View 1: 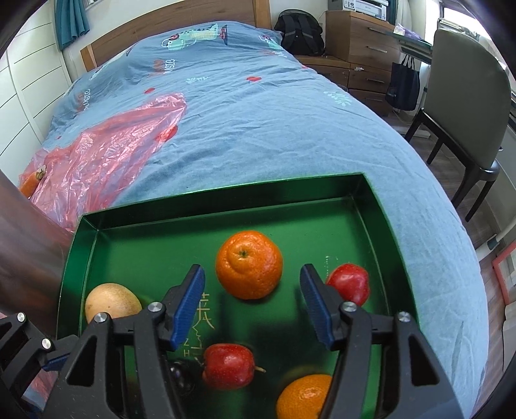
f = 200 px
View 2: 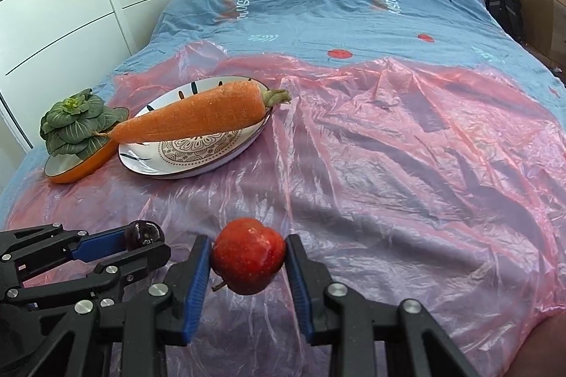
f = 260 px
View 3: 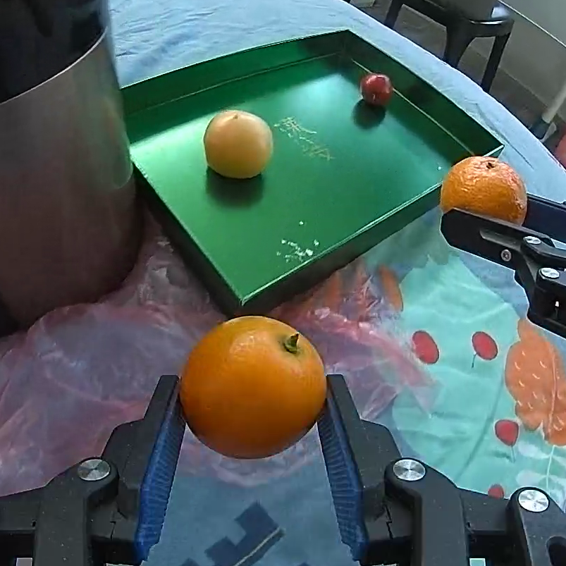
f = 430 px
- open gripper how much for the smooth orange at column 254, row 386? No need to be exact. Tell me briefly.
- Probably around 4 centimetres.
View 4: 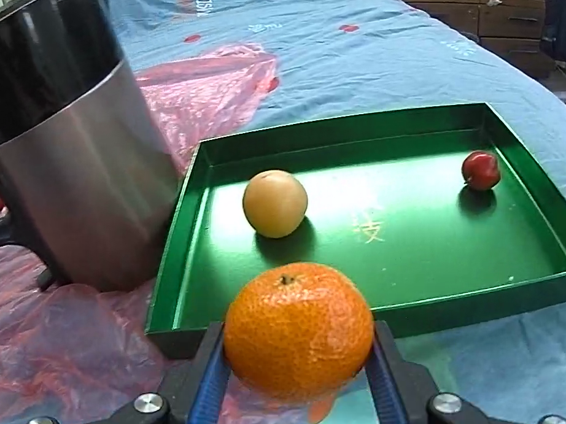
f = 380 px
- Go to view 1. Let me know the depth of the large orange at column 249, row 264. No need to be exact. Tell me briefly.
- Around 11 centimetres.
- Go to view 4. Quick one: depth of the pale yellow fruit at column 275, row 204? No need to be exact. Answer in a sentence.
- I'd say 27 centimetres.
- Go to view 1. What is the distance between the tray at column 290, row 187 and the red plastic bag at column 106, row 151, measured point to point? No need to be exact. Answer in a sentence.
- My estimate is 33 centimetres.
